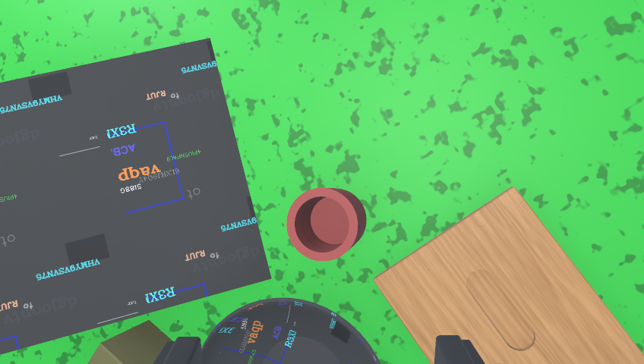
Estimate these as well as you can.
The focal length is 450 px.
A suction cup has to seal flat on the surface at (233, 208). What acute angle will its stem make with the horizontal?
70 deg
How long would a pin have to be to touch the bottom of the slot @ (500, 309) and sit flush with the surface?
3 mm
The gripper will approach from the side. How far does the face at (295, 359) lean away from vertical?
90 deg
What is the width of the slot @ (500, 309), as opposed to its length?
13 mm
